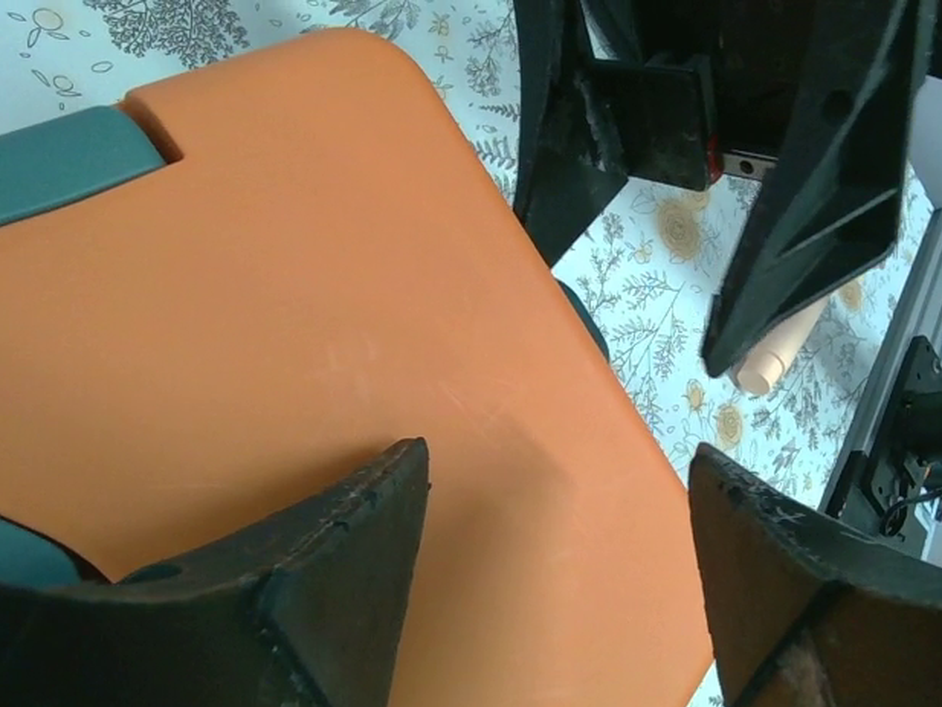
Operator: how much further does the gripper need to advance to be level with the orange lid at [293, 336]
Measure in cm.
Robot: 1.5
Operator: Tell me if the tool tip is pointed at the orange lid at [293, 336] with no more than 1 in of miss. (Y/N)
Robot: N.
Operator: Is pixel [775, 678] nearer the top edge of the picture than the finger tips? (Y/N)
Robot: N.
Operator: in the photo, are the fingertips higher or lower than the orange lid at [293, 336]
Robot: Lower.
